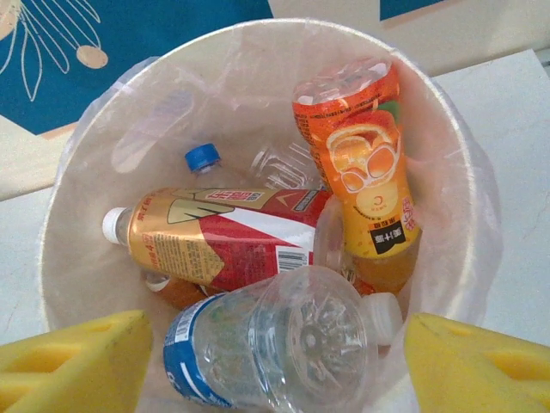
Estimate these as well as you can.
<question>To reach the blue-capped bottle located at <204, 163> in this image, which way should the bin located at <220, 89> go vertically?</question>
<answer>down</answer>
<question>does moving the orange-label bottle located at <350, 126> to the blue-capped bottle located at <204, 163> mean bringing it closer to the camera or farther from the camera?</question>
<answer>farther</answer>
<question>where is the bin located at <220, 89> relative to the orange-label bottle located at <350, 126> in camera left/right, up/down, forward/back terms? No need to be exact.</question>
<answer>9 cm left, 5 cm up, 9 cm forward</answer>
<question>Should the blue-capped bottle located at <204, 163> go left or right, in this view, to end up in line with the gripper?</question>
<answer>right</answer>
